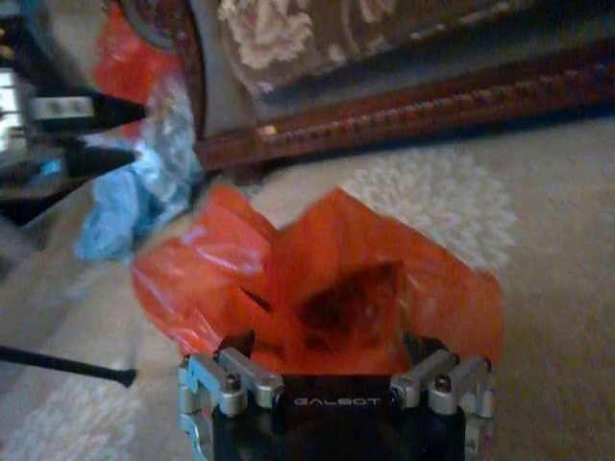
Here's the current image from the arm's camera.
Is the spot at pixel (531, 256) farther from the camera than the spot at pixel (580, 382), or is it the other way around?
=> The spot at pixel (531, 256).
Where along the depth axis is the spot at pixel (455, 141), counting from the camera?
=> 82.5 cm.
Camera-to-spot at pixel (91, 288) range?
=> 102.1 cm.
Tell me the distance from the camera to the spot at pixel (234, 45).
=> 72.1 cm.
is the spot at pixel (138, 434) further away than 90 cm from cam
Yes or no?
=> No.
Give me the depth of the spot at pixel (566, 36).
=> 58.2 cm.
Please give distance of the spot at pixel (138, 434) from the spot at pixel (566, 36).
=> 99.0 cm.
